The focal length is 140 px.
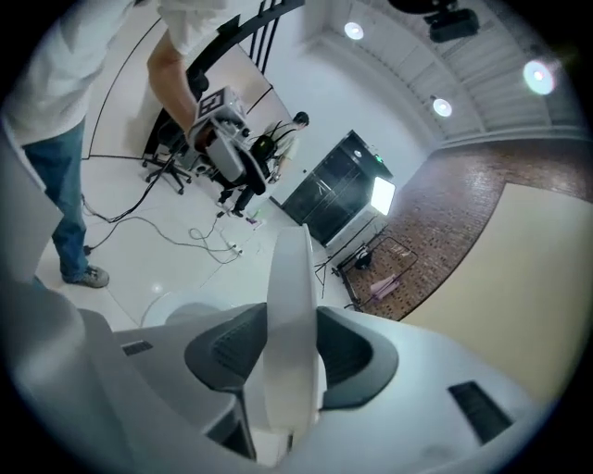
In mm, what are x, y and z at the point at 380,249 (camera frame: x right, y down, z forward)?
(2023, 338, 2924)

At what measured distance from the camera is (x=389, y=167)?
348.9cm

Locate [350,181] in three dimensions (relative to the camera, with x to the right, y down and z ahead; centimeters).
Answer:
(170.2, -156.0, 380.4)

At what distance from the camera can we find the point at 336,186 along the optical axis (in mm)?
3891

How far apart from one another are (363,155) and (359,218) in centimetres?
189.9

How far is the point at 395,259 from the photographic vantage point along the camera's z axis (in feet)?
7.885

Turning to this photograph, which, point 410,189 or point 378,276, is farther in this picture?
point 410,189

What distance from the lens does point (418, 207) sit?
2.604 meters

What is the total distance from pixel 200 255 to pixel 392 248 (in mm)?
3276

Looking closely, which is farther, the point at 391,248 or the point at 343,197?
the point at 343,197

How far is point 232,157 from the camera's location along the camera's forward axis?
0.558 feet

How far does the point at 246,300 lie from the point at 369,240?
3.133 meters

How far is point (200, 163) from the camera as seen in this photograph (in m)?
0.209

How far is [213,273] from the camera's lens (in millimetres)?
961

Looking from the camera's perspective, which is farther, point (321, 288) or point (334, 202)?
point (334, 202)

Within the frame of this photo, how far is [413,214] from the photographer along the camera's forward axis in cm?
263.4

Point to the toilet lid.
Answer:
[292,279]

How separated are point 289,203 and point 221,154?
159.55 inches
